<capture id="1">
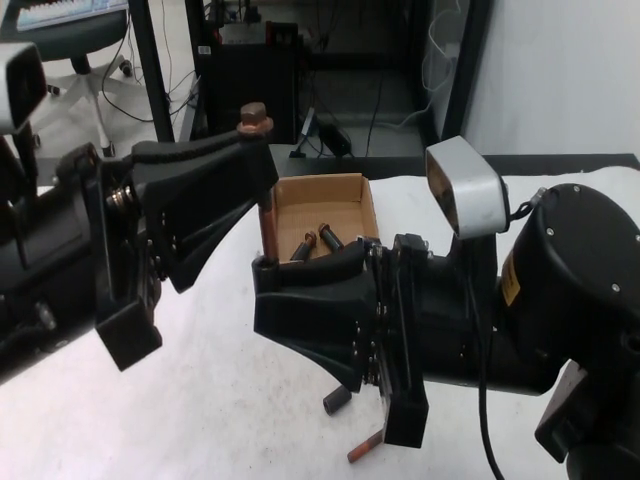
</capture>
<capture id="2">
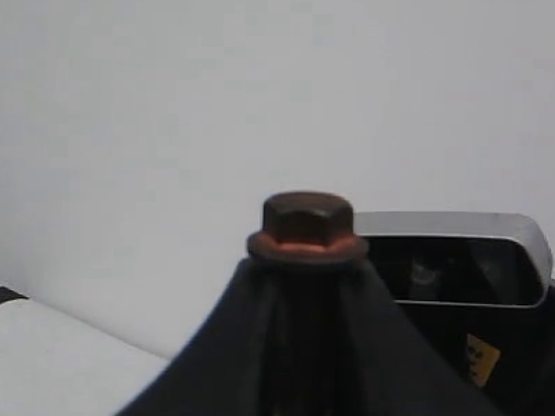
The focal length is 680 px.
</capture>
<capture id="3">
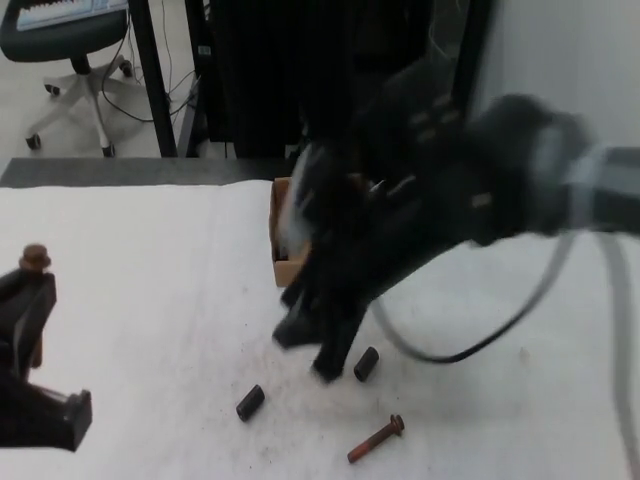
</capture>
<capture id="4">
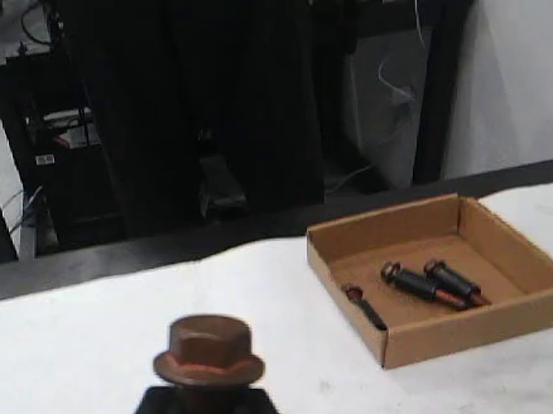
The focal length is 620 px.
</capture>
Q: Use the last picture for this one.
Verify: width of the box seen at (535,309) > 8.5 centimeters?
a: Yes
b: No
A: a
